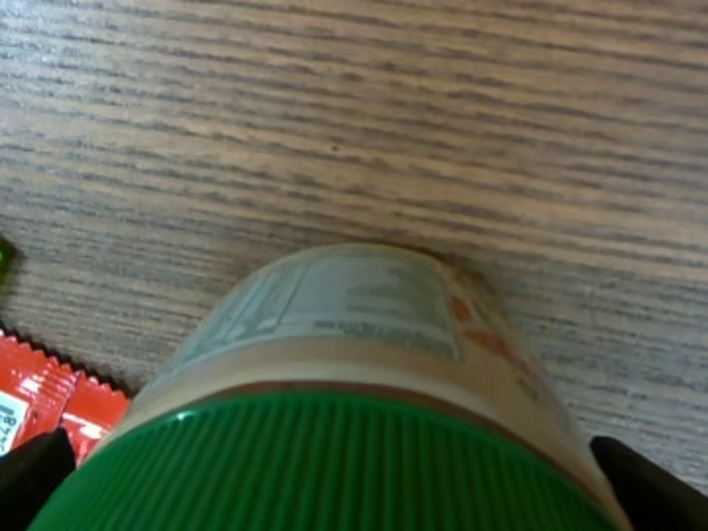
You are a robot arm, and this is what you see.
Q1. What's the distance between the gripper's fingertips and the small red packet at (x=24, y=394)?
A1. Approx. 6.7 centimetres.

